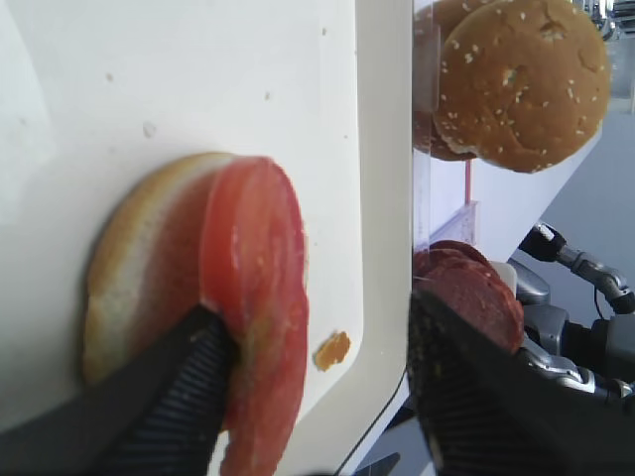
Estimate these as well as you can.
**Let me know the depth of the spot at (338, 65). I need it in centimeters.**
21.2 cm

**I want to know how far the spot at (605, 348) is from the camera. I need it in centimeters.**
86.2 cm

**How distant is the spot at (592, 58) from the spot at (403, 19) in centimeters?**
8.9 cm

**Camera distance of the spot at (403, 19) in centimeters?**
21.4 cm

